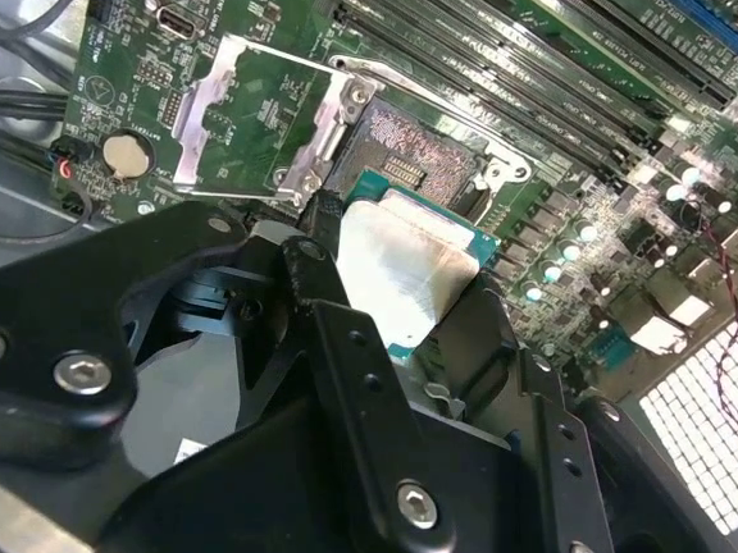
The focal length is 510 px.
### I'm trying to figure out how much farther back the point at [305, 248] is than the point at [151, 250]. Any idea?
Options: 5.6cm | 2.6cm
2.6cm

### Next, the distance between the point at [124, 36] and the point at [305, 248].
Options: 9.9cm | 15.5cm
15.5cm

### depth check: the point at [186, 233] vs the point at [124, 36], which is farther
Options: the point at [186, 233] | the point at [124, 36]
the point at [124, 36]

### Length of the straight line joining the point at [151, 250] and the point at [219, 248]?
1.4cm

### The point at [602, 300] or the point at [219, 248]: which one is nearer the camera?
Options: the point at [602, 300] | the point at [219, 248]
the point at [219, 248]

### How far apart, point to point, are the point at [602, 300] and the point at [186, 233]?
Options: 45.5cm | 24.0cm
24.0cm

